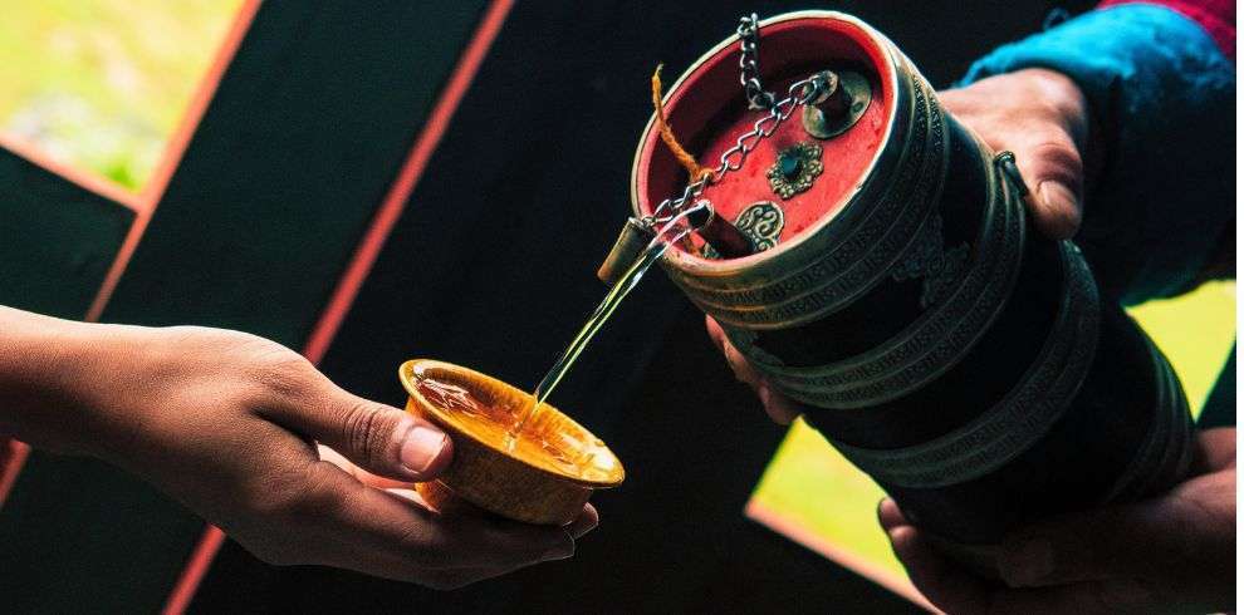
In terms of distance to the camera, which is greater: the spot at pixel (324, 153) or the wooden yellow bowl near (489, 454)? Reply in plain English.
My answer is the spot at pixel (324, 153).

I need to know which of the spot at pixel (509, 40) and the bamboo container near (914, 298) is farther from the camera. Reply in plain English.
The spot at pixel (509, 40) is more distant.

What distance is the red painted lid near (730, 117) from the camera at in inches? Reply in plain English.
It's about 32.0 inches away.

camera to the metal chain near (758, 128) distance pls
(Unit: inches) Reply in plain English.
Maybe 30.8 inches.

